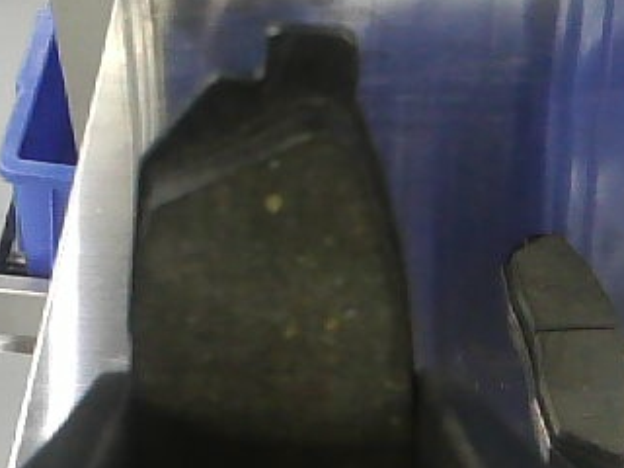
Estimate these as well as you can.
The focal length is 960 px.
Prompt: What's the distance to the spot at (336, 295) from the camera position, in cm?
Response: 10.7

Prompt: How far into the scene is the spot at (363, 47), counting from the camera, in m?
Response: 0.499

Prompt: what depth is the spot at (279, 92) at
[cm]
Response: 10.1

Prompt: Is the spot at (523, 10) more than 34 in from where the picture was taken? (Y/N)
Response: N

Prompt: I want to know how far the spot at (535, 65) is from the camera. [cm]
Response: 49.9

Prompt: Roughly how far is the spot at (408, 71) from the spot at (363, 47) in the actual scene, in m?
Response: 0.029

